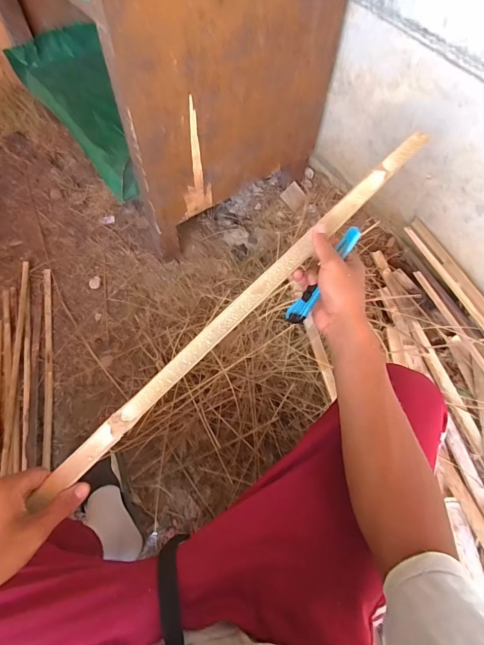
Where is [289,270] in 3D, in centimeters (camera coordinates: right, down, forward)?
(5.9, -6.5, 45.1)

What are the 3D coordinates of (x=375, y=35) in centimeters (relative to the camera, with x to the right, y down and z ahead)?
(27.0, -58.3, 72.7)

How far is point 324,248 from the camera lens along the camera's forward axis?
0.420m

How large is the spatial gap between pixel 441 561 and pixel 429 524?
0.036 m

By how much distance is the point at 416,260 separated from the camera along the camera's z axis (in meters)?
0.889

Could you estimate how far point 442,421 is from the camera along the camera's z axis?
1.418 feet

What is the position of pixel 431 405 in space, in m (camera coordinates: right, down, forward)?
(0.225, 0.098, 0.433)

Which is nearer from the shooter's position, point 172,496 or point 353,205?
point 353,205

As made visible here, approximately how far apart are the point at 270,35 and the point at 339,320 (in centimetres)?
56.2

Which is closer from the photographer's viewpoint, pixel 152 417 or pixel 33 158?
pixel 152 417

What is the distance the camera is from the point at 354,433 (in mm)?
392

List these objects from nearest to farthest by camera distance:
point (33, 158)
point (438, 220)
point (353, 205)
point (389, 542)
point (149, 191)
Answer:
point (389, 542) < point (353, 205) < point (149, 191) < point (438, 220) < point (33, 158)

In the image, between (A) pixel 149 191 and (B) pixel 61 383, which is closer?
(A) pixel 149 191

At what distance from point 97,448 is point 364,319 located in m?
0.321

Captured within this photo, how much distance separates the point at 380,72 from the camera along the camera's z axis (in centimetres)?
75.7

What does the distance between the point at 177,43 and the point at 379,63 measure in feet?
1.465

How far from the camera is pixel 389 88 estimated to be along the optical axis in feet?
2.494

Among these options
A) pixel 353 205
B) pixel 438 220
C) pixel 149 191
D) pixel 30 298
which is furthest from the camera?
pixel 30 298

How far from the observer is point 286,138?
88.0cm

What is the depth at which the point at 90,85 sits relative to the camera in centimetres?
97.5

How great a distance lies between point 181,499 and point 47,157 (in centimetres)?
109.8

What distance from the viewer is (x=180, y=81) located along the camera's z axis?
0.609 m

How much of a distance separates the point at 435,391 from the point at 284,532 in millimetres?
248
